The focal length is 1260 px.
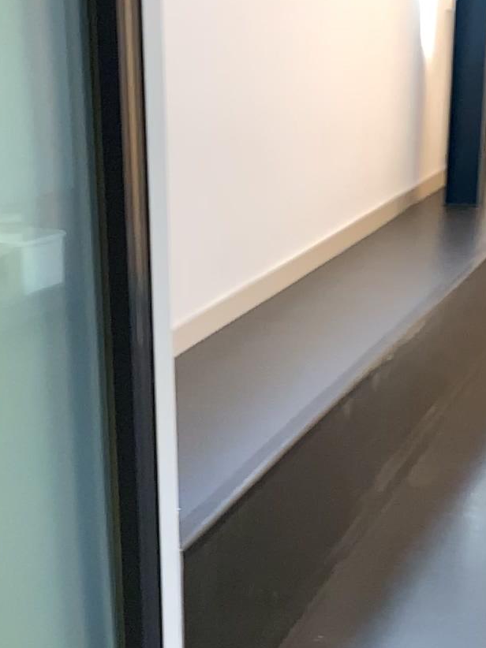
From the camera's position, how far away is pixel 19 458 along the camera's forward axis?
178cm

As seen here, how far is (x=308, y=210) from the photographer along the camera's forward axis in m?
4.48

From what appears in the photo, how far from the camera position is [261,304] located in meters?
4.05

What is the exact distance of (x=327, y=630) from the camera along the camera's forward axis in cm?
299

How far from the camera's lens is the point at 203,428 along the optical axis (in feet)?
9.46

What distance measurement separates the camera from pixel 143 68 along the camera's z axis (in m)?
2.04

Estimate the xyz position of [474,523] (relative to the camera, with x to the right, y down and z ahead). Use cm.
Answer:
(66, 57, 357)

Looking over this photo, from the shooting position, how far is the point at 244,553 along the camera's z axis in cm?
268

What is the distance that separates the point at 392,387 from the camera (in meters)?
3.82

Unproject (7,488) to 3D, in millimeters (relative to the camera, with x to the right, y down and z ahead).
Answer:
(-328, 229, 1757)

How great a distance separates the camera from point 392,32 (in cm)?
504
